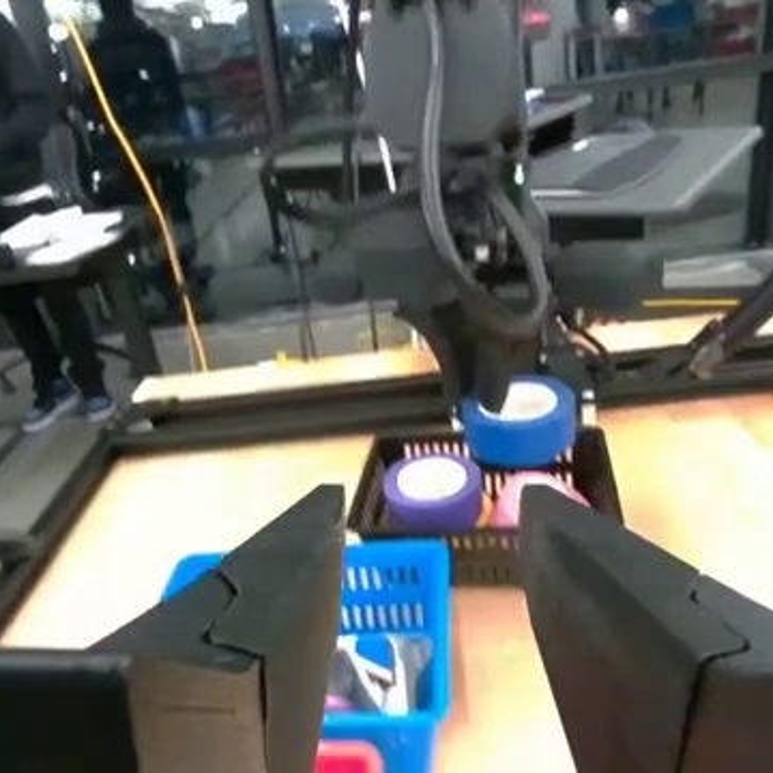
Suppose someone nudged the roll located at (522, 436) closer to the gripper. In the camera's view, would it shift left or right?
left

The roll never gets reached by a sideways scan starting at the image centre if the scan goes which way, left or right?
left

